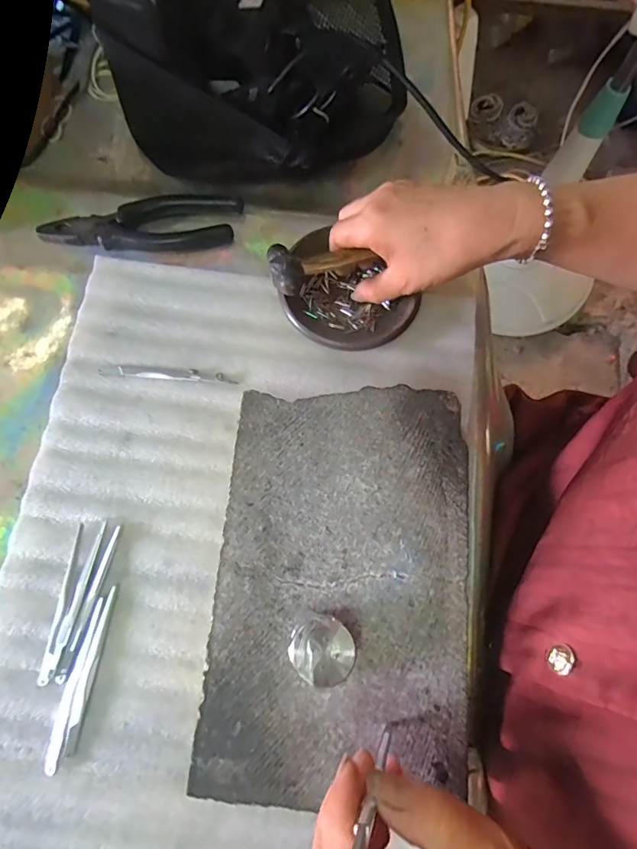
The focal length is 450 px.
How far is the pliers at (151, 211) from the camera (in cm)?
38.0
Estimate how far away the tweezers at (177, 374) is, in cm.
35.4
